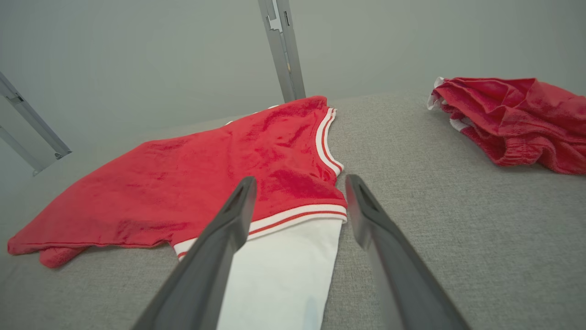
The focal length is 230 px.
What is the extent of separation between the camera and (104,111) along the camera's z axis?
0.82 meters

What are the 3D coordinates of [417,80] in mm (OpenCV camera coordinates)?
(385, -259, 690)

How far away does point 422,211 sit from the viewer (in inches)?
7.78

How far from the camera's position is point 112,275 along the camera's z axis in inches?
8.54

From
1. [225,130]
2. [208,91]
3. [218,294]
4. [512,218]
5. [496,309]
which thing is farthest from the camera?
[208,91]

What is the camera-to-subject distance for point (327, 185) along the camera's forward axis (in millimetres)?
224

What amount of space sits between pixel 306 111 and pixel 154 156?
0.756 feet

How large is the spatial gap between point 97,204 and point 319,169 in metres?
0.26

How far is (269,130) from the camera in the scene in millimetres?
330

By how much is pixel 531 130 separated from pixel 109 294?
1.334 ft

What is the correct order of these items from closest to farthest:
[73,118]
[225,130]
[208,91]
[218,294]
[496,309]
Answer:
[218,294], [496,309], [225,130], [208,91], [73,118]

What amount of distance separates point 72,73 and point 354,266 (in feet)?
3.47

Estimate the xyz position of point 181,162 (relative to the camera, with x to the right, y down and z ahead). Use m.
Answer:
(-0.146, -0.002, 0.296)

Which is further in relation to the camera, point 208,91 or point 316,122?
point 208,91

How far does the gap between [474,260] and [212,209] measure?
234mm

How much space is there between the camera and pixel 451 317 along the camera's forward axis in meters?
0.05

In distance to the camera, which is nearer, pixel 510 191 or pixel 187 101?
pixel 510 191

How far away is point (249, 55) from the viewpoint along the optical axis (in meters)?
0.68

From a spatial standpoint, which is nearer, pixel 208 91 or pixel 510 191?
pixel 510 191

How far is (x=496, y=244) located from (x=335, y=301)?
12.9 centimetres

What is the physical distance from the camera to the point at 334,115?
35.4 centimetres

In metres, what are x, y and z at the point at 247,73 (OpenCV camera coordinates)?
(-0.142, -0.288, 0.711)

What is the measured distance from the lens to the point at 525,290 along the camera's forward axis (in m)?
0.14
